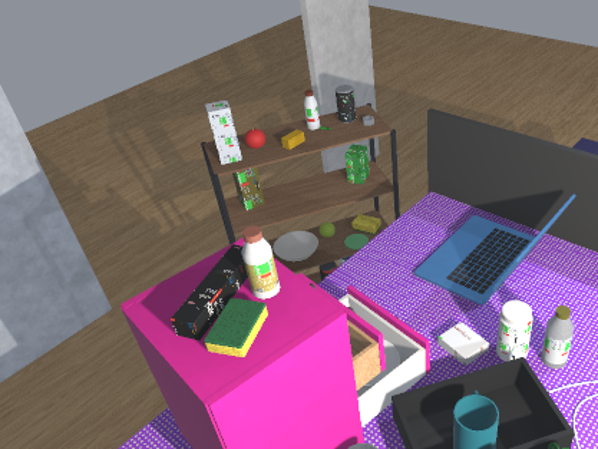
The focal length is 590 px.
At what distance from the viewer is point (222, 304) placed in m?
1.009

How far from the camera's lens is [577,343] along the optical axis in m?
1.291

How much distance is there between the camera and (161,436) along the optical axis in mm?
1283

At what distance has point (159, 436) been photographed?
1.284 meters

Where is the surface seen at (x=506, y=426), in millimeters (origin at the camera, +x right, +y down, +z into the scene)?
(430, 421, 1148)

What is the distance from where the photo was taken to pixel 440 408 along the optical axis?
121.3 cm

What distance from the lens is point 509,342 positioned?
1.236 m

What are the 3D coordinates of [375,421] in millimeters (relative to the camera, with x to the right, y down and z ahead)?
(163, 423, 1220)

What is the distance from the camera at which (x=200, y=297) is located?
3.239 feet

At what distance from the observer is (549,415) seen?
1103 mm

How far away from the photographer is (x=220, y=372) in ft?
2.958

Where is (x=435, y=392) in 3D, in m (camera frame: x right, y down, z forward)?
(0.285, 0.354, 1.183)
